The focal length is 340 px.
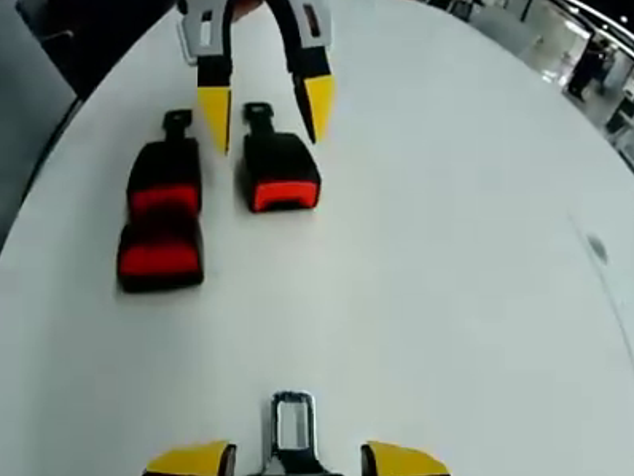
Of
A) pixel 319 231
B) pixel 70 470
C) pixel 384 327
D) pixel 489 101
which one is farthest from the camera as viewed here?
pixel 489 101

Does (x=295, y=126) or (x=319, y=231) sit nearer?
(x=319, y=231)

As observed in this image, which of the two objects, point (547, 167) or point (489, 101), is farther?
point (489, 101)

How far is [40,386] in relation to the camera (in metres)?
0.136

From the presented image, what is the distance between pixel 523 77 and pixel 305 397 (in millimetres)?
1049

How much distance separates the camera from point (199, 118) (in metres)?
0.315

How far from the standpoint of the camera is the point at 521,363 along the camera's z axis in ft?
0.679

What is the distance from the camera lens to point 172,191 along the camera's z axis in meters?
0.206

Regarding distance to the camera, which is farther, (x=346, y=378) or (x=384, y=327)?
(x=384, y=327)

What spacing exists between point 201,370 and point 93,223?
0.143 meters

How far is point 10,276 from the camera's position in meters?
0.173

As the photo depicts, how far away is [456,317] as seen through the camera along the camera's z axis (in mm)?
221

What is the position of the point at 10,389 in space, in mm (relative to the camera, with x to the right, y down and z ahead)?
(-186, 86, 127)

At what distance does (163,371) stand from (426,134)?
0.357m

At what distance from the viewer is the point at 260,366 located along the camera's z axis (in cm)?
17.6

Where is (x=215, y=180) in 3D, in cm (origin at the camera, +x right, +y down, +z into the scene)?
(-7.9, -4.7, 26.0)

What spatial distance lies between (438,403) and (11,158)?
436 millimetres

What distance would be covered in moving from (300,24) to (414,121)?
0.224 metres

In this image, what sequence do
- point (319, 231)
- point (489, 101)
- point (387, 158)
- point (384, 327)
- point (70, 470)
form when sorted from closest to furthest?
point (70, 470), point (384, 327), point (319, 231), point (387, 158), point (489, 101)

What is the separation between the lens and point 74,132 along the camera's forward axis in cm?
28.2

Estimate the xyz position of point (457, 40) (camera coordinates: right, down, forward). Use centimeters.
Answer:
(42.8, -60.1, 83.0)

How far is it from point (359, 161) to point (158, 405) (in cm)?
25.6

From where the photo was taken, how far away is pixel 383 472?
7.8cm
